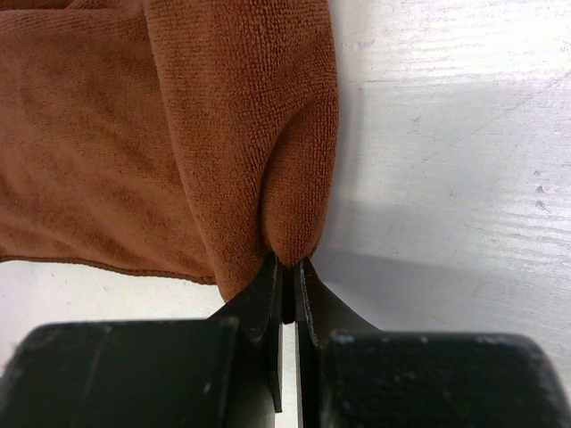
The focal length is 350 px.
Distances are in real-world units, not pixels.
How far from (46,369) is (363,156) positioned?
11.8cm

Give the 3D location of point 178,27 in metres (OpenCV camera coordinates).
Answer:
(-0.038, -0.065, 0.117)

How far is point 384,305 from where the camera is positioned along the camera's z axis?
0.145 metres

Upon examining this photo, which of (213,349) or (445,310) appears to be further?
(445,310)

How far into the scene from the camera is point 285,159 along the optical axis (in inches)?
4.97

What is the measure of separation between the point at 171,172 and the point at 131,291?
98 mm

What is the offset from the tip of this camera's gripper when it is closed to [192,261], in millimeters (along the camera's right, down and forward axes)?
(-48, 3, 24)

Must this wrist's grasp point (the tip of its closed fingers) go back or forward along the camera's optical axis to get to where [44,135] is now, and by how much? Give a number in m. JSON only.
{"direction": "forward", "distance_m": 0.031}

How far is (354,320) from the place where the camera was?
0.081 meters

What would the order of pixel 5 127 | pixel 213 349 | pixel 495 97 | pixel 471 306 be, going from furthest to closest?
pixel 5 127 → pixel 471 306 → pixel 495 97 → pixel 213 349

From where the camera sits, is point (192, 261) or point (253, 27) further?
point (192, 261)

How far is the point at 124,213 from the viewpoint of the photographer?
0.582 feet

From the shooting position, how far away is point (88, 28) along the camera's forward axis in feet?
0.491

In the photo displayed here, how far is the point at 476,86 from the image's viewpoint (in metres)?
0.110

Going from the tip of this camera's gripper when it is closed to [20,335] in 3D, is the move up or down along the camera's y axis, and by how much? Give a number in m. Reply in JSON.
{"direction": "down", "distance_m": 0.083}

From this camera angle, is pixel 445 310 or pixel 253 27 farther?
pixel 445 310

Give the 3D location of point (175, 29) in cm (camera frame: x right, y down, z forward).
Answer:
(-4.0, -6.4, 11.8)

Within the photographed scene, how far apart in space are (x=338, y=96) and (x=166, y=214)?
97 mm

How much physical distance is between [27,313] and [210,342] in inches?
13.08

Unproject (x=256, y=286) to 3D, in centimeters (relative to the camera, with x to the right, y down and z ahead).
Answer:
(-1.1, 2.0, 10.3)

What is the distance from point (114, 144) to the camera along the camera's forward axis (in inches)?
6.51

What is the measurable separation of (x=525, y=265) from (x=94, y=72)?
0.631 feet

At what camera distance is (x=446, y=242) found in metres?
0.128

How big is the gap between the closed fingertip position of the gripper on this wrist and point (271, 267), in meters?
0.028

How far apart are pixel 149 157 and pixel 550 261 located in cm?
16.4

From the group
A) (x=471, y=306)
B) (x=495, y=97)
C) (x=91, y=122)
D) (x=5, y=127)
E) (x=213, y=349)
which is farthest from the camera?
(x=5, y=127)

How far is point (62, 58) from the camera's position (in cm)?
16.0
